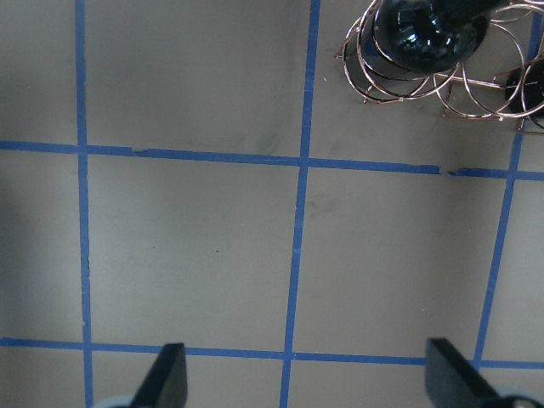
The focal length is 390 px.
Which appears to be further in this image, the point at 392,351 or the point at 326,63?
the point at 392,351

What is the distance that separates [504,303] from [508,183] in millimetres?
150

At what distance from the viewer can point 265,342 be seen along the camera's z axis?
0.484 metres

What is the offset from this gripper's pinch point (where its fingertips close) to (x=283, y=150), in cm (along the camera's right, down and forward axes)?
(-0.4, -11.7, 27.8)

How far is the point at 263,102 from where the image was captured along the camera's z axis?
1.401ft

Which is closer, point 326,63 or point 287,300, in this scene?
point 326,63

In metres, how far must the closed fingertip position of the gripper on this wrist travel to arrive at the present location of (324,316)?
0.332

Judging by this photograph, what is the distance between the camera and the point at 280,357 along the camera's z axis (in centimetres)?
48.8

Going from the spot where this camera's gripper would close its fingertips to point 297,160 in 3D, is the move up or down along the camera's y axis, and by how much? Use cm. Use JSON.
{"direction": "up", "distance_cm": 10.6}

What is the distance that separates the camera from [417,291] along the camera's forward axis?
0.474m

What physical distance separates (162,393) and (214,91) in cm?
35.7

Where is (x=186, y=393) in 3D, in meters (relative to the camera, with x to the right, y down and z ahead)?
(-0.034, 0.072, 0.147)

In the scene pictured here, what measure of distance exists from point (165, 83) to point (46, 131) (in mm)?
142

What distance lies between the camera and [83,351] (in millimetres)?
481

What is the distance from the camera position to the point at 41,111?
1.391ft

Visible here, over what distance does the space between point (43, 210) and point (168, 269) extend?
155 mm

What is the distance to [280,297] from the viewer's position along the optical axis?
1.549 ft

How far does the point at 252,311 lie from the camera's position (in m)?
0.475

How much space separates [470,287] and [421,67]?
314 millimetres

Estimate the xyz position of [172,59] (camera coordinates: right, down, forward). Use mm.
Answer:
(-110, -151, 416)

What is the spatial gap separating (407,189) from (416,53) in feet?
0.700

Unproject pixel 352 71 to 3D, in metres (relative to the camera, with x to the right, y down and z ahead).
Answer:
(0.080, -0.138, 0.419)

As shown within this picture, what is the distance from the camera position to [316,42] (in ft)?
1.364

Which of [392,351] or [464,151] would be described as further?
[392,351]

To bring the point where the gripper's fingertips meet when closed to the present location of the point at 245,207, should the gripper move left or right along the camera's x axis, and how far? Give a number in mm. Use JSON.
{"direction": "left", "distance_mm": 47}
